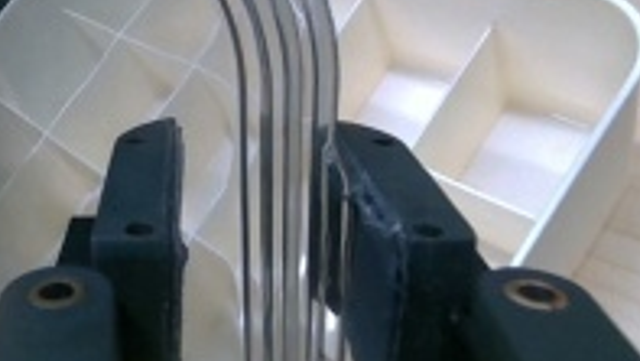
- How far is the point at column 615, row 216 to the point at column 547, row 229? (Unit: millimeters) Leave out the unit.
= 81
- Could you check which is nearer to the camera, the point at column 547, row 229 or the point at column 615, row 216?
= point at column 547, row 229
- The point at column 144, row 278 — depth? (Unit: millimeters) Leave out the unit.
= 75
